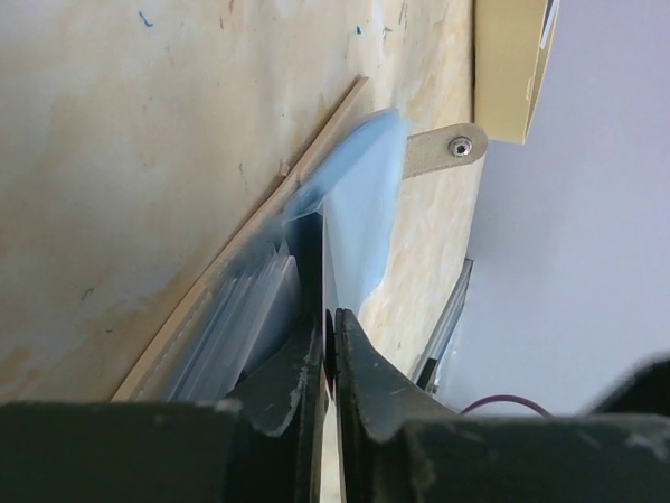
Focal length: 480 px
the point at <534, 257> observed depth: 65.6 cm
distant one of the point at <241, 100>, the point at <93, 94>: the point at <241, 100>
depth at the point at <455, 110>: 33.6 cm
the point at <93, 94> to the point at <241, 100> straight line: 4.1 cm
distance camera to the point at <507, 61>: 32.9 cm
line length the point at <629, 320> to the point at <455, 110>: 46.7 cm
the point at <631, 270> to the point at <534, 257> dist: 11.5 cm
